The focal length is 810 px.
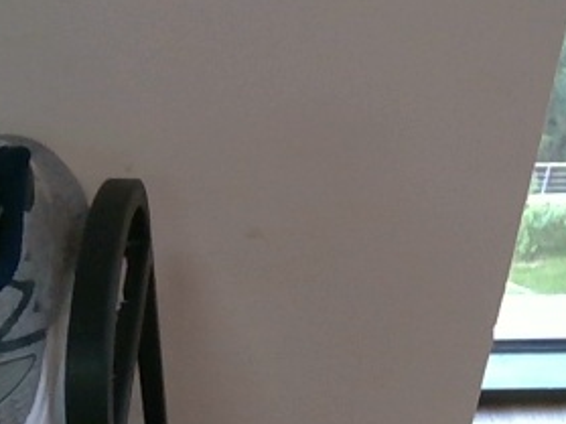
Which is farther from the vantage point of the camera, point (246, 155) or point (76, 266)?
point (246, 155)

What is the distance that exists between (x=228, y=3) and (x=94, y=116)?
95 millimetres

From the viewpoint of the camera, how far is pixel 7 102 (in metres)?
0.431

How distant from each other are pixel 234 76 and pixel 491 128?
14.9 cm

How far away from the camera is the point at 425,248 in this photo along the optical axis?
0.507 meters

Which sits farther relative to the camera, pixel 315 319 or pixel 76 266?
pixel 315 319

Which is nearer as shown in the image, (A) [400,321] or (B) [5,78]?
(B) [5,78]

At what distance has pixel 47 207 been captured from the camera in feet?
1.081

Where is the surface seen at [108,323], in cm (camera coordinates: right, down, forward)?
(-7.0, 4.4, 31.6)

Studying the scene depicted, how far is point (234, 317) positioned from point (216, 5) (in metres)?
0.202

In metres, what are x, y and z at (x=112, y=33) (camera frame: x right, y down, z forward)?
(-0.088, -0.091, 0.419)

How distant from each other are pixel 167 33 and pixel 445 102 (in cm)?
15.6

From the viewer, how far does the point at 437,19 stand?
434 mm

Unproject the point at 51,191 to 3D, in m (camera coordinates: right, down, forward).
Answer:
(-0.100, -0.009, 0.346)

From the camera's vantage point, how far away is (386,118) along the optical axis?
1.509 ft

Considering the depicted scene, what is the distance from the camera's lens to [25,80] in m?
0.426

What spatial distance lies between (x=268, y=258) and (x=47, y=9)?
0.194 metres

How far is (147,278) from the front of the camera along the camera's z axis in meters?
0.420

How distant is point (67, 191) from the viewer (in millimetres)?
380

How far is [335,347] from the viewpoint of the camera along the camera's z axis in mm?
541

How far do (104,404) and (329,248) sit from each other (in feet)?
0.741
